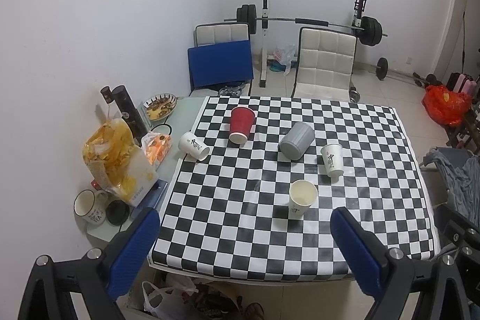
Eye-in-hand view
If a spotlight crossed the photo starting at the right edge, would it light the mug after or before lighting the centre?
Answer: After
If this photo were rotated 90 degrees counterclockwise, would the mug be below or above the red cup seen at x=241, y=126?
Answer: Below
